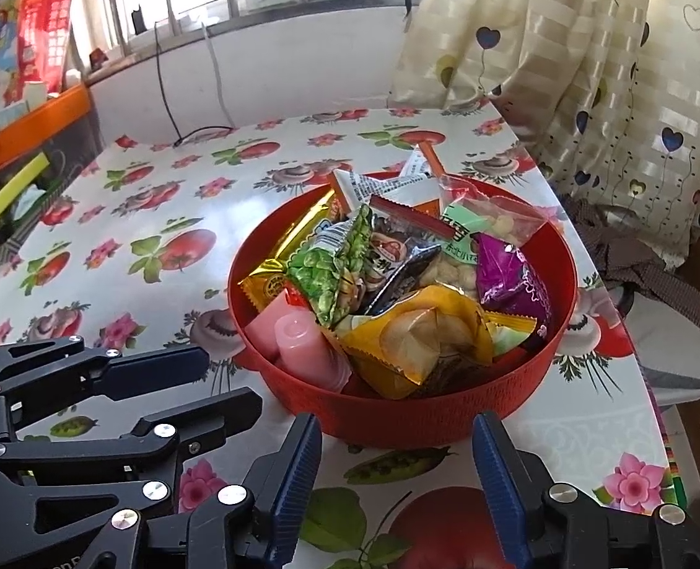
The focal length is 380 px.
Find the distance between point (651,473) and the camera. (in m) About 0.141 meters.
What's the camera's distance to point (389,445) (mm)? About 177 millimeters.
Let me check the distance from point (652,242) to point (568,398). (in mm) About 759 millimeters.
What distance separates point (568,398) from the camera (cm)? About 19.3 centimeters.
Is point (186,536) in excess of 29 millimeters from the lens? Yes.
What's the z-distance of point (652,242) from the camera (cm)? About 67.3 centimeters.
